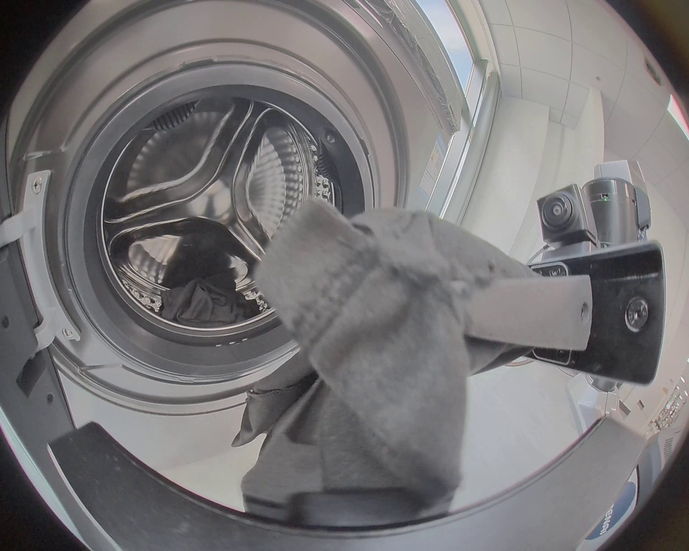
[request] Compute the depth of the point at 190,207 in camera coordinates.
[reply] 11.2 inches.
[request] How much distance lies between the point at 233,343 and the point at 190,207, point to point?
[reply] 10.8 inches.
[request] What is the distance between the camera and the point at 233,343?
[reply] 9.4 inches.
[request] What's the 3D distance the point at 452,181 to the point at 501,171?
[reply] 26.4 inches.
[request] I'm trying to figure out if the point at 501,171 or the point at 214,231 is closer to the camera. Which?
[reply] The point at 214,231.
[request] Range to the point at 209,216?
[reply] 12.6 inches.
